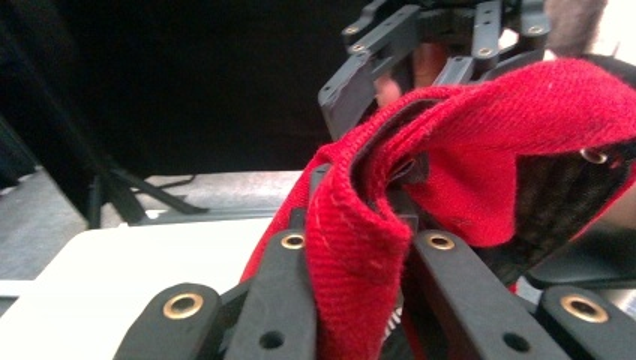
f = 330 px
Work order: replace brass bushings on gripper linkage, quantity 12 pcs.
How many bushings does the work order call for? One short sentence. The work order calls for 12 pcs.
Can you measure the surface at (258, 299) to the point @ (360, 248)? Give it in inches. approx. 0.8 in
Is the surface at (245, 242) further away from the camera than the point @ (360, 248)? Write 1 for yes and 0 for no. 1
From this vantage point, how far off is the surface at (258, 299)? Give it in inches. approx. 2.4 in
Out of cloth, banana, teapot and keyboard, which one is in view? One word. Cloth.
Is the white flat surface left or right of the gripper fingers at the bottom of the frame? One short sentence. The white flat surface is to the left of the gripper fingers.
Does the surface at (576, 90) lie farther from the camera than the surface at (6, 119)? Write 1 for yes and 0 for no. 0
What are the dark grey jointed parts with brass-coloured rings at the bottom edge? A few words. The gripper's own fingers.
